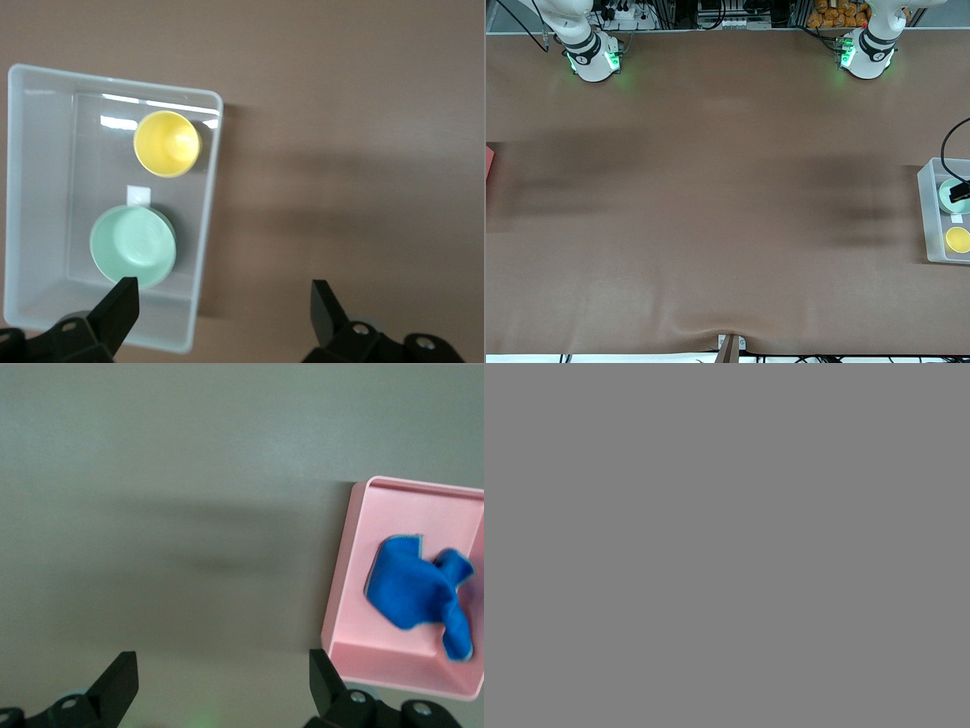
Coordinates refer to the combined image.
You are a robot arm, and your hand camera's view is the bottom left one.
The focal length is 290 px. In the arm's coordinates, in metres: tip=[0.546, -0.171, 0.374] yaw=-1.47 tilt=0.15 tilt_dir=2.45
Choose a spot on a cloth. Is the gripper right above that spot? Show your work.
Cloth: pixel (416, 591)
Going straight down, the gripper lands at: (258, 535)
Offset right in the image ≈ 0.270 m
Offset up in the image ≈ -0.089 m
Image right, in the arm's axes = (cos(yaw), sin(yaw)) = (cos(-1.47), sin(-1.47)) = (0.101, -0.995)
Image up, in the arm's axes = (-sin(yaw), cos(yaw)) = (0.995, 0.101)
Move = offset right × image right + offset up × image up = 0.270 × (0.101, -0.995) + (-0.089) × (0.995, 0.101) = (-0.061, -0.278) m
Goal = tip + move = (0.546, -0.171) + (-0.061, -0.278) = (0.485, -0.449) m
Distance to move = √((-0.061)² + (-0.278)²) = 0.285 m
Lined up (within 0.02 m)? 0.285 ≥ 0.02, so no
